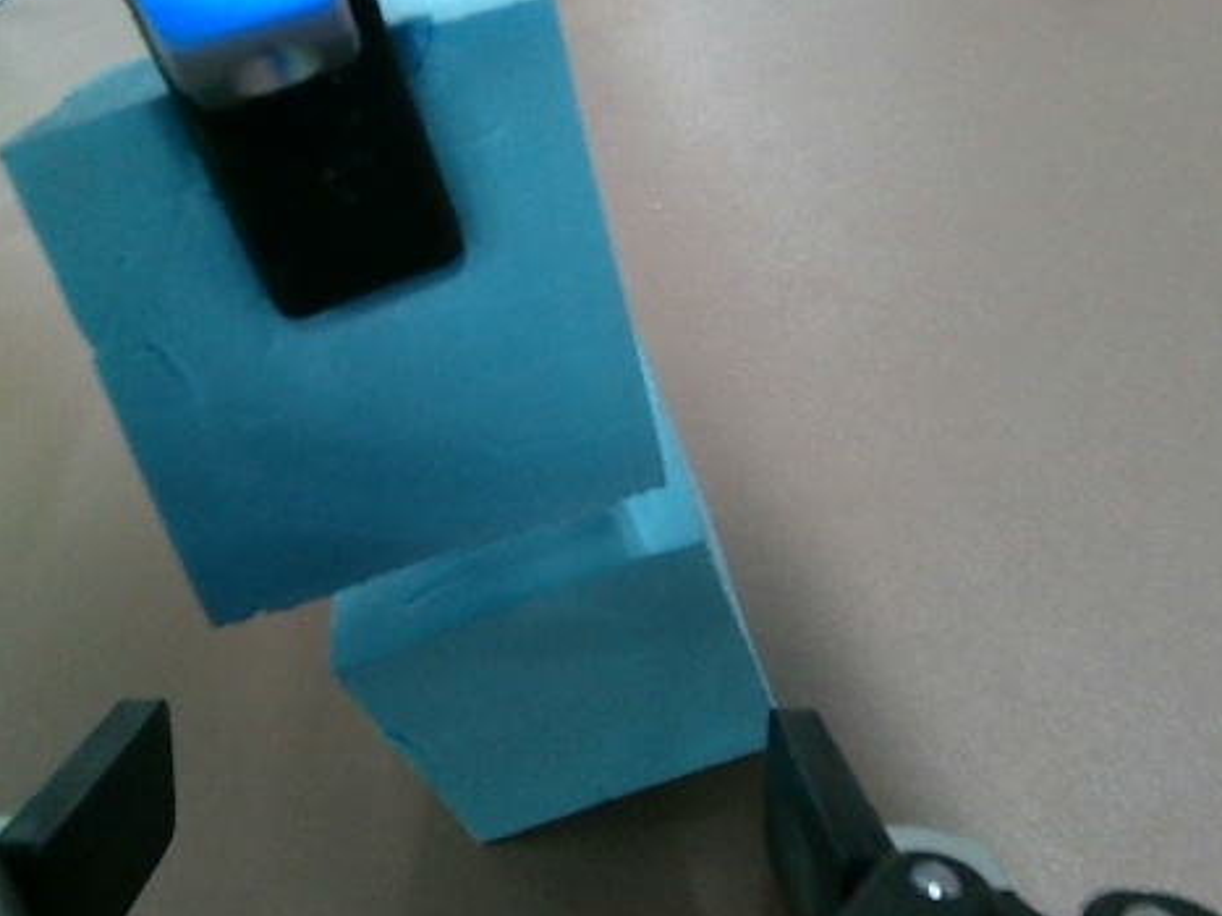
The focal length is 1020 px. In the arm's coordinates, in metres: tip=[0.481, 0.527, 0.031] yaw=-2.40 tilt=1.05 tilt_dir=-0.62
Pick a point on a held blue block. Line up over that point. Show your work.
Held blue block: pixel (388, 425)
Where the gripper would land: (479, 728)
Error right in the image ≈ 0.013 m, ignoring height (the point only appears left of the landing spot because of the viewpoint)
Error up in the image ≈ 0.006 m
Image right, in the arm's axes = (cos(yaw), sin(yaw)) = (cos(-2.40), sin(-2.40)) = (-0.737, -0.675)
Image up, in the arm's axes = (-sin(yaw), cos(yaw)) = (0.675, -0.737)
Move = error right × image right + error up × image up = 0.013 × (-0.737, -0.675) + 0.006 × (0.675, -0.737) = (-0.006, -0.013) m
New position = tip + move = (0.481, 0.527) + (-0.006, -0.013) = (0.475, 0.514) m
Length of the move = √((-0.006)² + (-0.013)²) = 0.014 m
Lined up already (within 0.02 m)? 0.014 < 0.02, so yes
